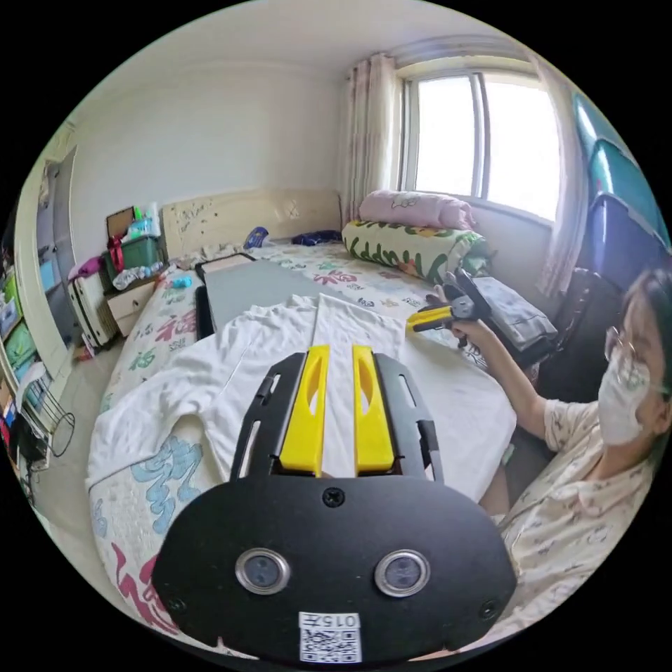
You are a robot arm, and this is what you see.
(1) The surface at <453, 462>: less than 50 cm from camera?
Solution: Yes
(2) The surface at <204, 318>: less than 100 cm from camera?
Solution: Yes
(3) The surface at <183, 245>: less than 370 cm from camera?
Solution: Yes
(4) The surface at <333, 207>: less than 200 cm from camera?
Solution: No
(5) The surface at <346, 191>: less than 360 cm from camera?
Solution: Yes
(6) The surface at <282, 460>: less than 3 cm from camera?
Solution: No
